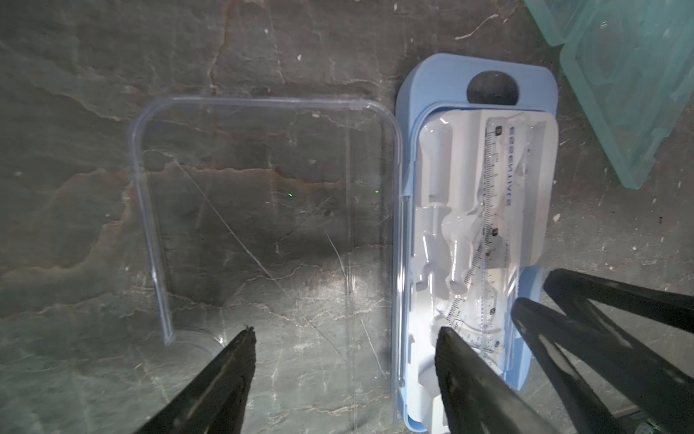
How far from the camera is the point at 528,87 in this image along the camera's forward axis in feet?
0.43

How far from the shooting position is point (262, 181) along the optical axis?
0.345 feet

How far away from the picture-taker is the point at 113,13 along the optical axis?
0.08 m

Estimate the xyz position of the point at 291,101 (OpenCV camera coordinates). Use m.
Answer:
(-0.024, -0.046, 0.103)

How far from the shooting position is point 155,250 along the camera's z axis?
0.315ft

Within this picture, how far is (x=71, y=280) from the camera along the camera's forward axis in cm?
8.9

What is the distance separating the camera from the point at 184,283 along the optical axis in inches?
4.03

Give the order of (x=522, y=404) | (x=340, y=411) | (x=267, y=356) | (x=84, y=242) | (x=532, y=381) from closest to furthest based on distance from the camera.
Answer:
1. (x=522, y=404)
2. (x=84, y=242)
3. (x=267, y=356)
4. (x=340, y=411)
5. (x=532, y=381)

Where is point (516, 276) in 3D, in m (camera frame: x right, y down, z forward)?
(0.104, 0.034, 0.153)

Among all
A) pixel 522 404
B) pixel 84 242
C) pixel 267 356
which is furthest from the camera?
pixel 267 356

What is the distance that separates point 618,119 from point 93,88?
0.32 m

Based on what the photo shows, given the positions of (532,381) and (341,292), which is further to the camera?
(532,381)

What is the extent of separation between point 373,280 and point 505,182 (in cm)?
8.6

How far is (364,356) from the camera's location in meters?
0.15

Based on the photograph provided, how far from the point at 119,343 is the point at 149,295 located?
2.1 centimetres

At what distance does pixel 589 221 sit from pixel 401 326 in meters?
0.20

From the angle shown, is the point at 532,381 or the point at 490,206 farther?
the point at 532,381

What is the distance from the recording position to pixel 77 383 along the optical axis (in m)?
0.10

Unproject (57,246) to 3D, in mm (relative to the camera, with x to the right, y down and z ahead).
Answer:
(-101, 10, 85)

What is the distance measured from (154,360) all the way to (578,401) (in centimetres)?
17.6

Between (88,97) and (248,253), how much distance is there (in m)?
0.07

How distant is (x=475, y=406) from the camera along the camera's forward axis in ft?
0.24

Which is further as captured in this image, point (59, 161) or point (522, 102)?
point (522, 102)
